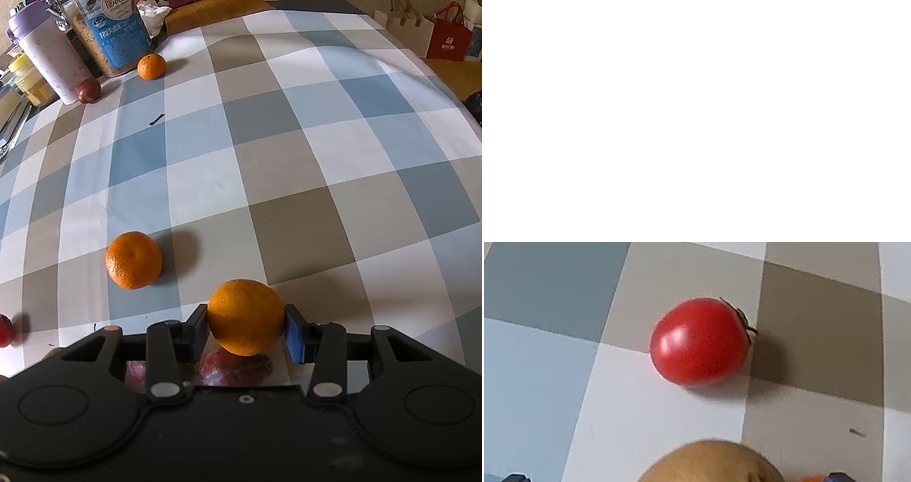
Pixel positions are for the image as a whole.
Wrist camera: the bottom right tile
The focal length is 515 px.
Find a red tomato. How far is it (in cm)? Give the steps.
Location: (698, 341)
Endpoints: (659, 374), (741, 312)
Size in the image = √((741 − 659)² + (374 − 312)²) = 103 px
Actual size ≈ 4.0 cm
Depth = focal length × actual size ÷ size in the image = 515 × 4.0 ÷ 103 = 20.0 cm
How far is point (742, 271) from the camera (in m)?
0.242
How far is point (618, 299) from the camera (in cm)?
22.5
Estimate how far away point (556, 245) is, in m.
0.233
